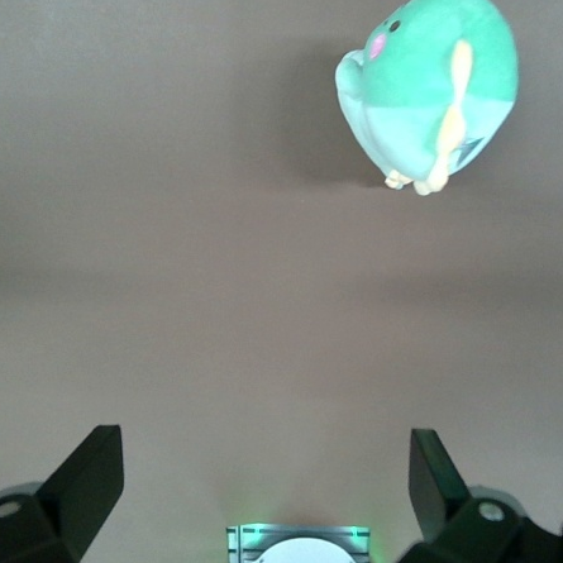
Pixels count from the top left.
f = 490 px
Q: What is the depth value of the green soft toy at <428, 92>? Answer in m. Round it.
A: 0.30 m
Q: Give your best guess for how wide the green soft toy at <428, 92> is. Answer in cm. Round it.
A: 11 cm
